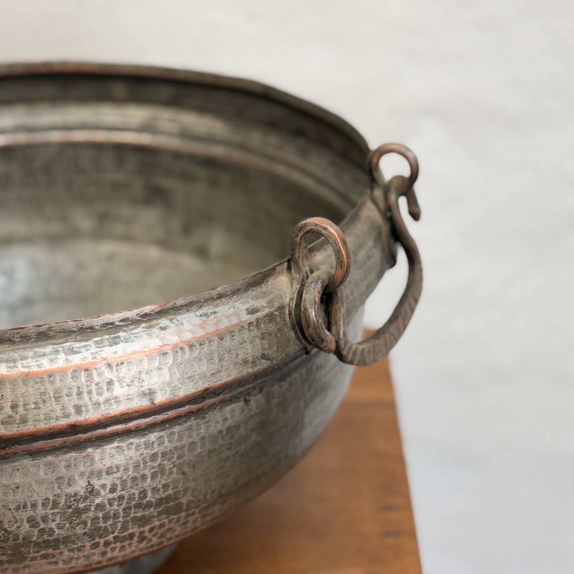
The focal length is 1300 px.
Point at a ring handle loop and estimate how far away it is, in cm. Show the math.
Location: (413, 279)
Edge pixels: (365, 364), (410, 150)
Apparent span = sqrt((410 - 365)**2 + (364 - 150)**2) = 219 px
Actual span ~ 10.5 cm
Distance = focal length * actual span / apparent span = 1300 * 10.5 / 219 = 62.3 cm
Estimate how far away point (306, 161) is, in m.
0.817
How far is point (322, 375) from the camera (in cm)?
62.2
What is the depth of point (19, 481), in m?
0.540
